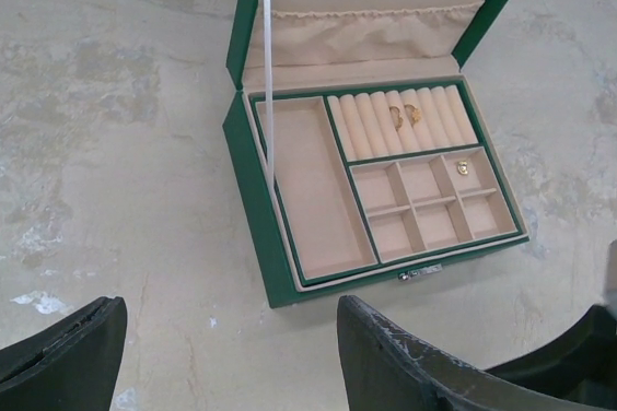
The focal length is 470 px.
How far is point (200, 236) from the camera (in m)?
0.392
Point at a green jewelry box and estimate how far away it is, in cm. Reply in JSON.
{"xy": [387, 206], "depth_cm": 39.8}
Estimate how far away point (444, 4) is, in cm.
39.2
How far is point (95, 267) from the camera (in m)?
0.363
